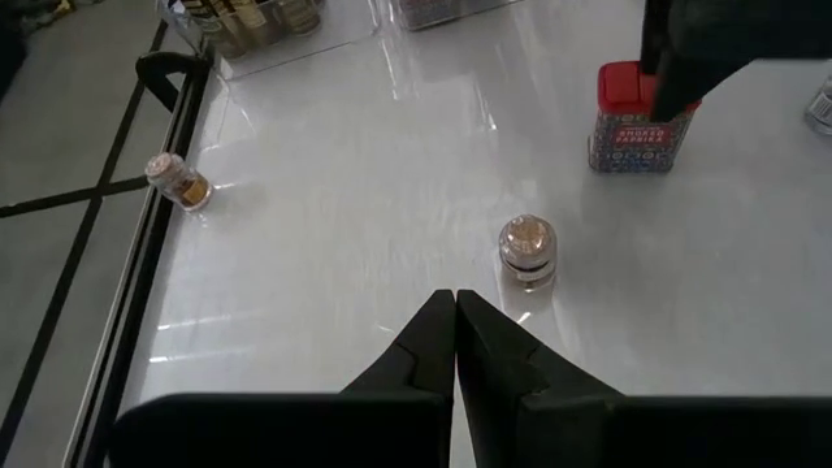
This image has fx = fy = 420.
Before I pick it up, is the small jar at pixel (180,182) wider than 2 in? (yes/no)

no

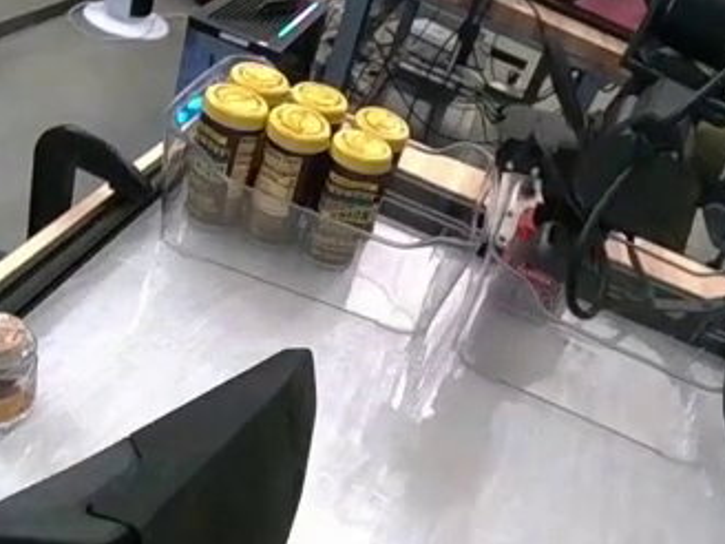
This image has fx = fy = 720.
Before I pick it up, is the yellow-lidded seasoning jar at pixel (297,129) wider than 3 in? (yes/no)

no

